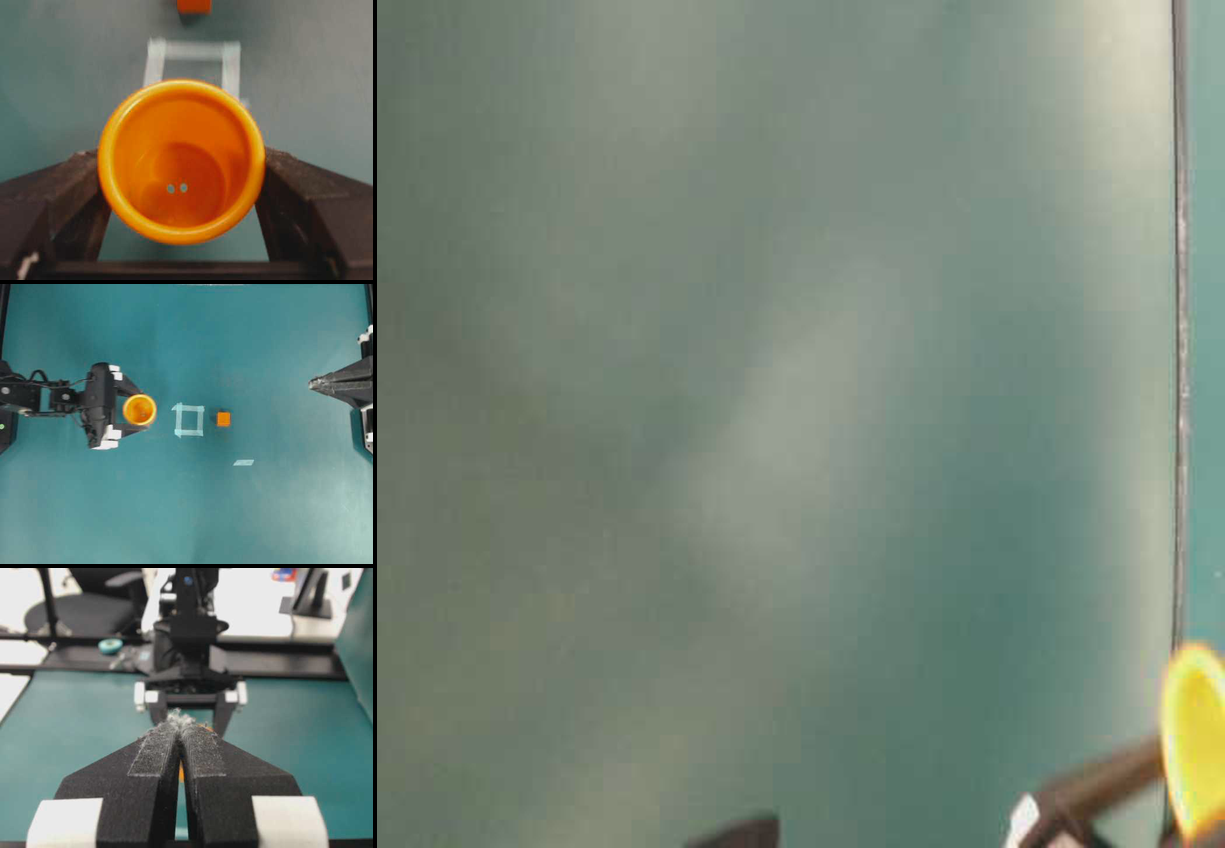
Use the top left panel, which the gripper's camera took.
the cup @ (181,161) distance from point (98,100)	98 mm
measured distance point (183,250) to point (349,118)	126 mm
distance camera to point (98,100)	234 mm
line length point (27,72) to point (12,101)	23 mm
